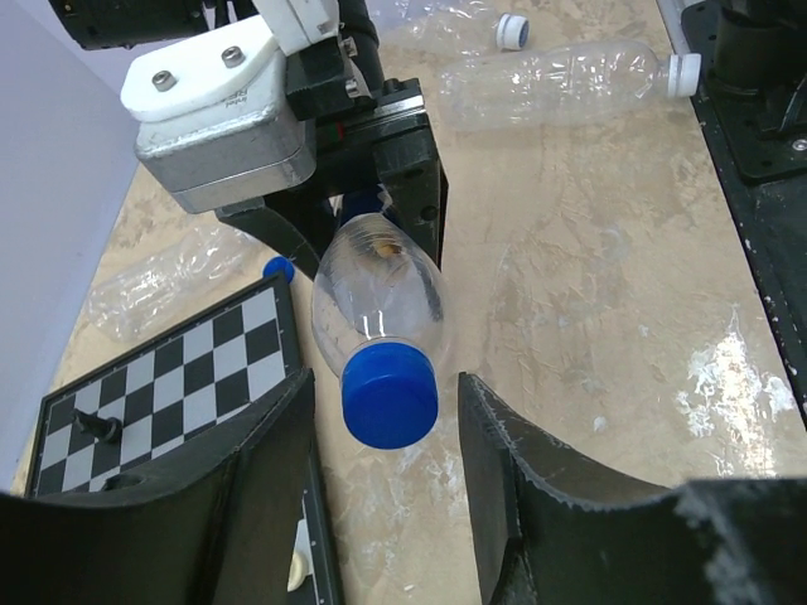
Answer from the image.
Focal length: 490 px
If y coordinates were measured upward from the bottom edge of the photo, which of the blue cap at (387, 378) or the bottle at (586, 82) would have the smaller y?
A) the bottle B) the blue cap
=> B)
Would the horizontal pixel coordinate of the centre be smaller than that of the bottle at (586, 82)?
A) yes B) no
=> A)
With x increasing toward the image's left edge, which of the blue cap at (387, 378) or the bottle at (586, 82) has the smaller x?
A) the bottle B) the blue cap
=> A)
